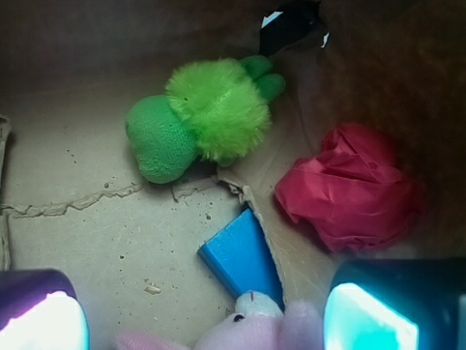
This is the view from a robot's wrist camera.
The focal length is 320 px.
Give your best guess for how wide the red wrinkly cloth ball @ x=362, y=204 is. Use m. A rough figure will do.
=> 0.04 m
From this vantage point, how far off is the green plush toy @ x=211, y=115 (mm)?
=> 128 mm
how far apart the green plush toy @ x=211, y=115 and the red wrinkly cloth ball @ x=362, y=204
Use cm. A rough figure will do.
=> 7 cm
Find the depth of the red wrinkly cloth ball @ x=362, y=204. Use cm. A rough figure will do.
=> 12 cm
